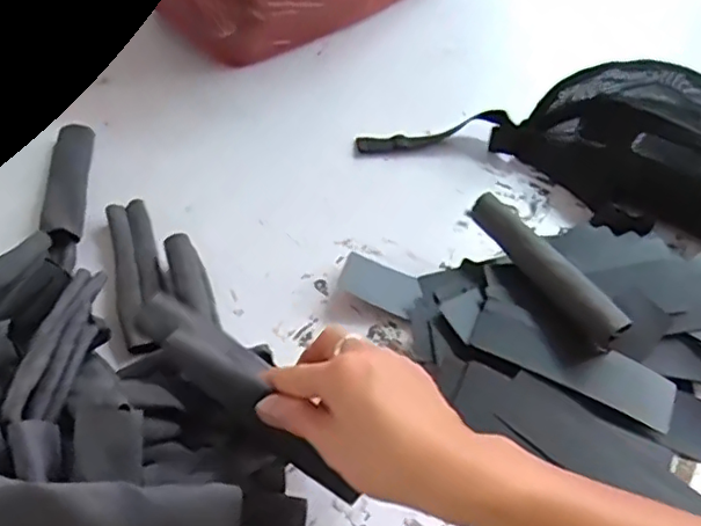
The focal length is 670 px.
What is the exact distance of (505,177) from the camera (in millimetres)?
644

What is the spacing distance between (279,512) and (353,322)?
0.536ft

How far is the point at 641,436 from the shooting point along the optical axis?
46.6 centimetres

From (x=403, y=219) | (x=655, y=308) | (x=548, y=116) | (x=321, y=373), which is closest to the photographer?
(x=321, y=373)

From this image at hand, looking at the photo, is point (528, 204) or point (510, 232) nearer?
point (510, 232)

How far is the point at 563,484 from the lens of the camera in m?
0.333

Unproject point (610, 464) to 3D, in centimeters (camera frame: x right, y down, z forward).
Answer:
(17.8, 13.8, 45.8)

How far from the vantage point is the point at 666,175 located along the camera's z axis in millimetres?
593

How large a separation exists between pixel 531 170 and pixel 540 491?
0.387 m

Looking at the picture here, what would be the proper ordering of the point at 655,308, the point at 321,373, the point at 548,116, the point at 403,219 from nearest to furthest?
1. the point at 321,373
2. the point at 655,308
3. the point at 403,219
4. the point at 548,116

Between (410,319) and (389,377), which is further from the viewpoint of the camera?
(410,319)

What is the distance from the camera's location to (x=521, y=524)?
32.6 cm

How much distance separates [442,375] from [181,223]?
0.270m

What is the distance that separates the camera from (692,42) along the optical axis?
1.000 metres

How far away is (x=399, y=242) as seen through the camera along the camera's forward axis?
59.2 cm

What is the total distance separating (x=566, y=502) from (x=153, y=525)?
0.209 metres

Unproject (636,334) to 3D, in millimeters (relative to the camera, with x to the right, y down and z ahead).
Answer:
(217, 54, 504)

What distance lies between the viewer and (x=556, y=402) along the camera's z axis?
474 mm

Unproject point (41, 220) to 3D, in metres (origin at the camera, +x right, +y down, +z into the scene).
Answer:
(-0.263, -0.036, 0.567)

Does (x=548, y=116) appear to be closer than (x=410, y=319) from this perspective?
No

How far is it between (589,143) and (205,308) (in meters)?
0.405

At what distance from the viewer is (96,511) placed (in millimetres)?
337

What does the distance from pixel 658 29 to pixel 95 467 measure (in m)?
1.015
